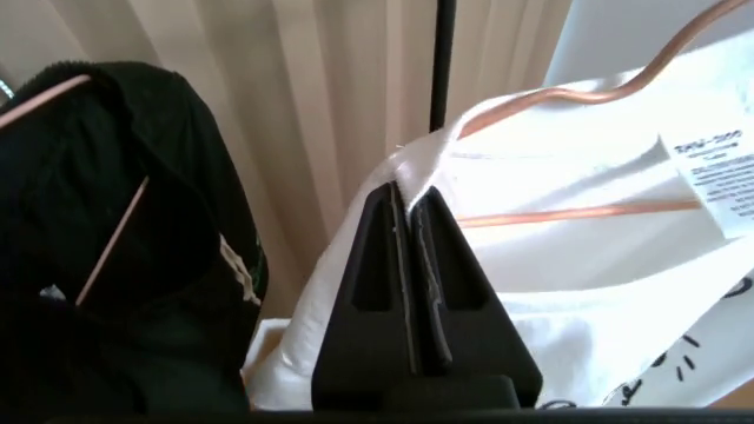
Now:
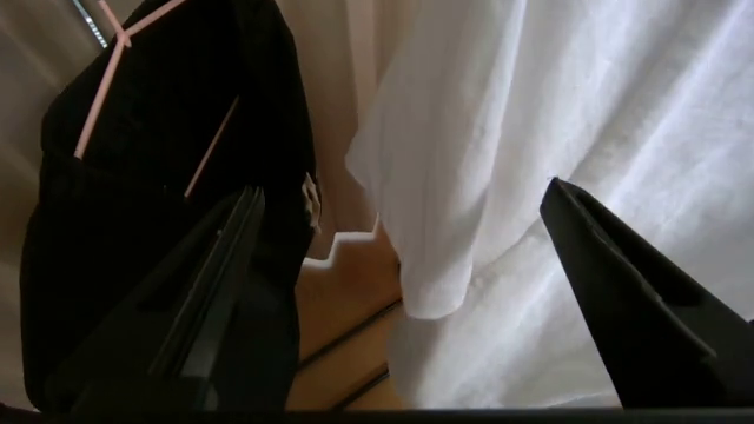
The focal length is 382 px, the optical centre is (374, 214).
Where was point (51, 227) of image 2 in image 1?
out of view
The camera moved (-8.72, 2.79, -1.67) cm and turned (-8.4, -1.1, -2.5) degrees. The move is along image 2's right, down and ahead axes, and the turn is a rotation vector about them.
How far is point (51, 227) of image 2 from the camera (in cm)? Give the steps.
Match in image 1: out of view, so can't triangulate
Depth by eye: about 21.3 cm
